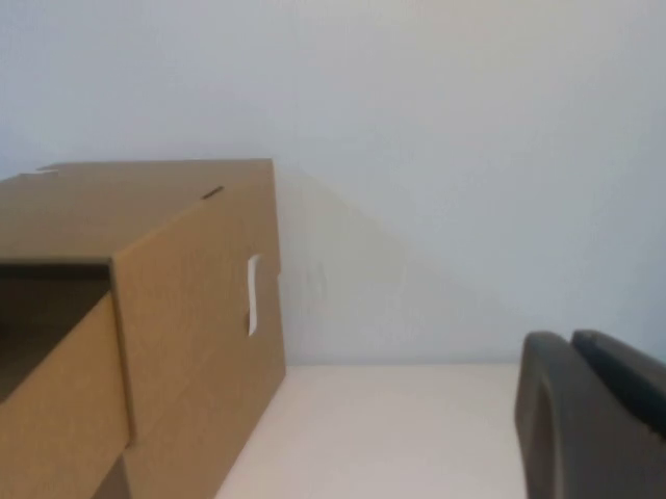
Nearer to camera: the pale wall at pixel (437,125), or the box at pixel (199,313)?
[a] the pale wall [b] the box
[b]
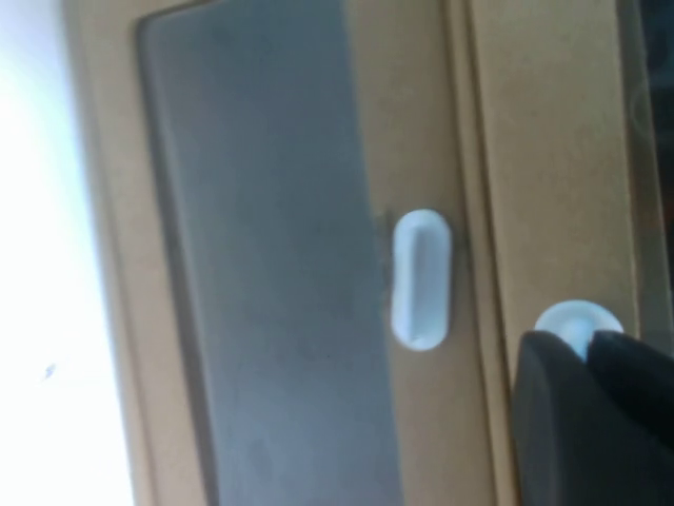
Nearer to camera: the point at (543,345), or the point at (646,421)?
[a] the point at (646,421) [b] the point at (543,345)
[a]
